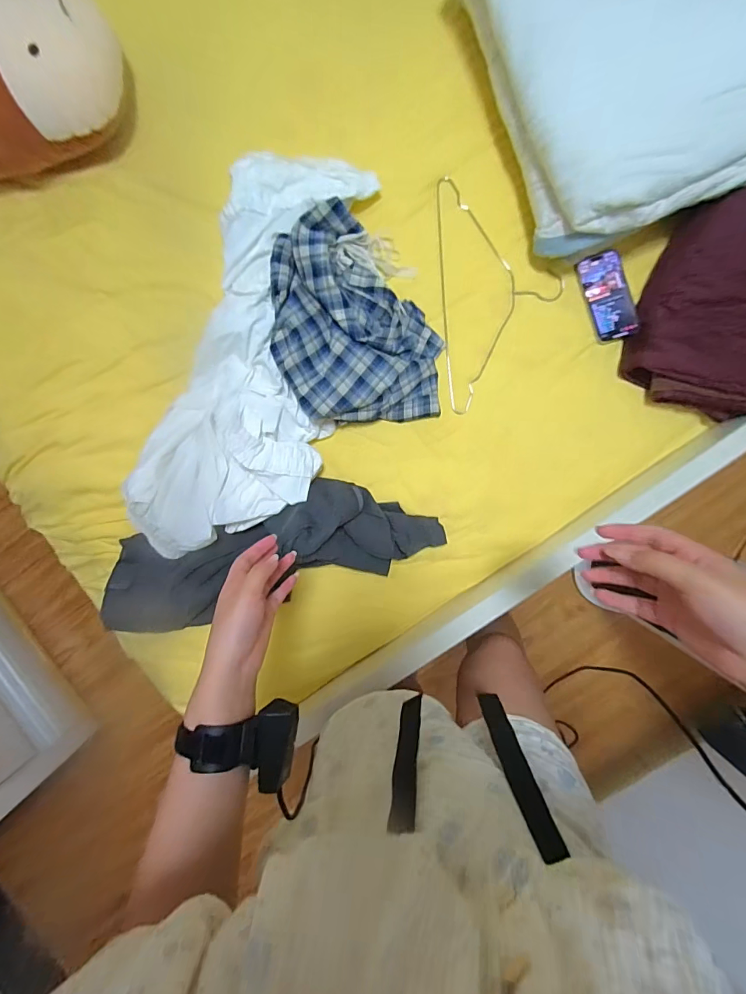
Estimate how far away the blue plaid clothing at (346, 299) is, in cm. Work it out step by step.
Edges: (305, 212), (435, 417)
Actual span across the line of sight ≈ 38.9 cm
Span in the image = √((435 - 305)² + (417 - 212)²) = 243 px
Focal length ≈ 430 px
Distance = focal length · actual span / span in the image = 430 · 38.9 / 243 = 68.8 cm
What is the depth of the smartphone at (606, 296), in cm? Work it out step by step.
Edges: (595, 254), (621, 339)
Actual span across the line of sight ≈ 14.8 cm
Span in the image = √((621 - 595)² + (339 - 254)²) = 89 px
Distance = focal length · actual span / span in the image = 430 · 14.8 / 89 = 71.5 cm
